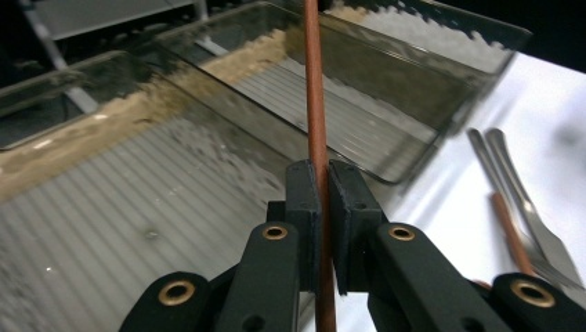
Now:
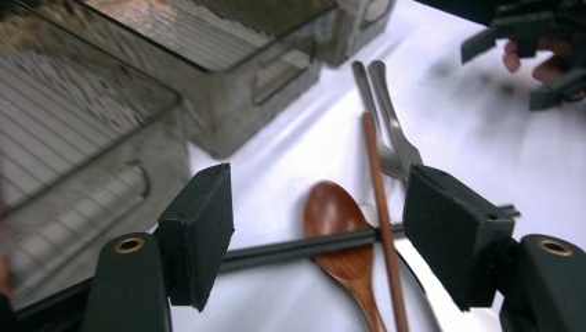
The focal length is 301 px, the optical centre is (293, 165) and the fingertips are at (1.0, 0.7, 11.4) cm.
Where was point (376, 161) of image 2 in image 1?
[521, 253]
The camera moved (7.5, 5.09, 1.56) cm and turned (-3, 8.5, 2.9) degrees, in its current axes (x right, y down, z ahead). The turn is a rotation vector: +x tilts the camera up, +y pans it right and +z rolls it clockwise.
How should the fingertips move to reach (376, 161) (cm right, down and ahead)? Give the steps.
Same point in image 1: (521, 253)
Lens distortion: small
With the camera's turn undone = (521, 253) rotated by (3, -8.5, -2.9) degrees = (458, 220)
Parallax in x = 458 − 376 = 82 px
Pixels from centre = 458 − 293 = 165 px
Depth = (focal length × move right − pixels from centre × move ahead) ÷ parallax = (301 × 7.5 − 165 × 1.56) ÷ 82 = (2257.5 − 257.4) ÷ 82 = 2000.1 ÷ 82 = 24.4 cm
Right of the camera = (x − centre x) × depth ÷ focal length = (376 − 293) × 24.4 ÷ 301 = 6.7 cm
Down from the camera = (y − centre y) × depth ÷ focal length = (161 − 165) × 24.4 ÷ 301 = -0.3 cm
Offset = (right, down, depth) − fingertips = (6.7, -0.3, 24.4) − (1.0, 0.7, 11.4) = (5.7, -1.0, 13.0) cm
Would closing now pinch that exact spot? no
